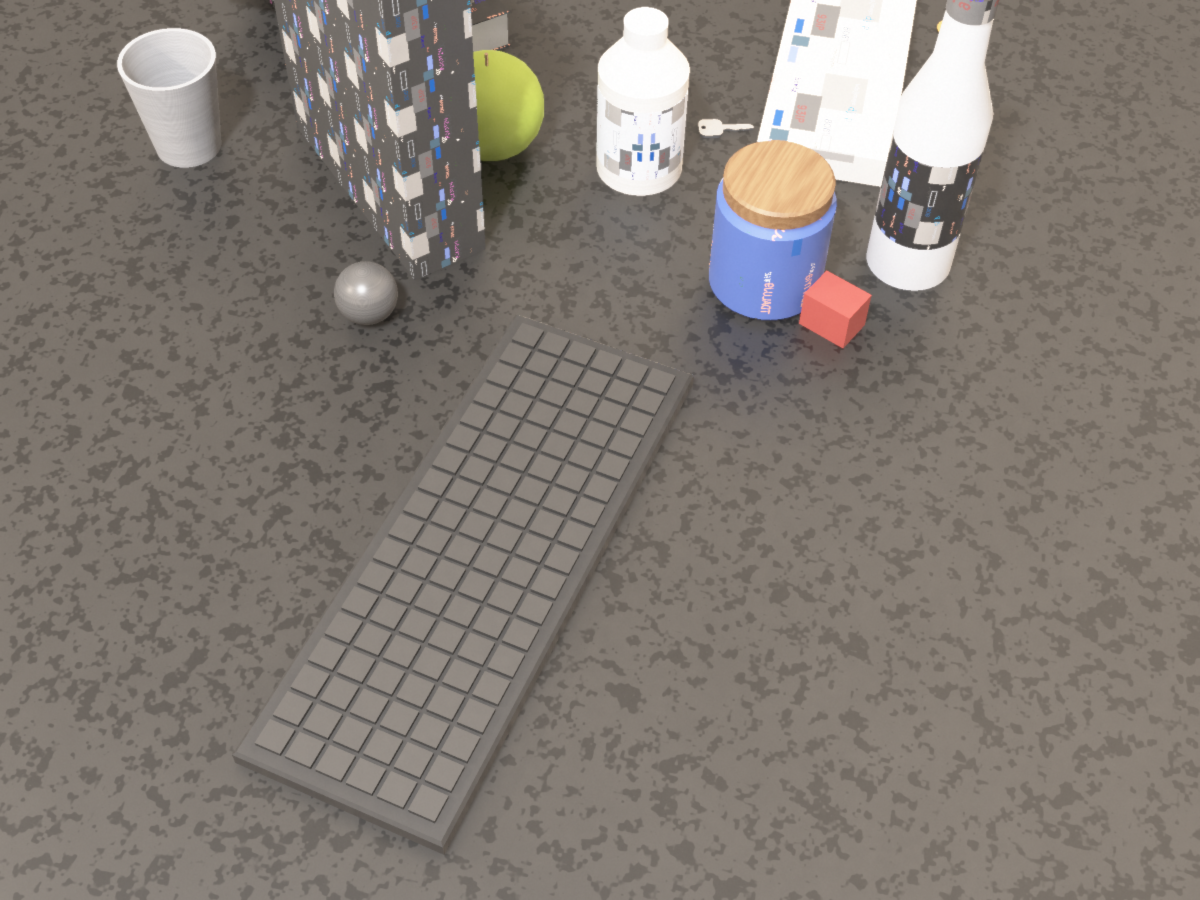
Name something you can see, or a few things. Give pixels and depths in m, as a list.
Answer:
- cup (180, 108): 1.092 m
- bottle (642, 107): 1.068 m

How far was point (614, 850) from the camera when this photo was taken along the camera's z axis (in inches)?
32.63

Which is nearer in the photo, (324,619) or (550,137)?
(324,619)

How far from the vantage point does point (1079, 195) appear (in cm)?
114.1

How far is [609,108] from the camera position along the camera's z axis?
1.08 m

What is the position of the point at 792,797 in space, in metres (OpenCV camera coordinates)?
(0.106, 0.191, 0.849)

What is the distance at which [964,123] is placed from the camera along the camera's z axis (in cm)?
96.5

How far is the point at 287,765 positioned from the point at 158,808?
0.242 feet

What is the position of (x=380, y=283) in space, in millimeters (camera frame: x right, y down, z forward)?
(-146, -111, 1025)

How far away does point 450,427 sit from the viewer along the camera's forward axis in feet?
3.23

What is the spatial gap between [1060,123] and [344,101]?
1.800 feet

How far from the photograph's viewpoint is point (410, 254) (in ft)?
3.48

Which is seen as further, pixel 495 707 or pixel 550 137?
pixel 550 137

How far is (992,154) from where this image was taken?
116.6 cm

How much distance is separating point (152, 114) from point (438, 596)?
44.0cm

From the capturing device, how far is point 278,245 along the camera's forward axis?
1.10 meters

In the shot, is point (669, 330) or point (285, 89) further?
point (285, 89)

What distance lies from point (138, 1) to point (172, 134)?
21.6cm
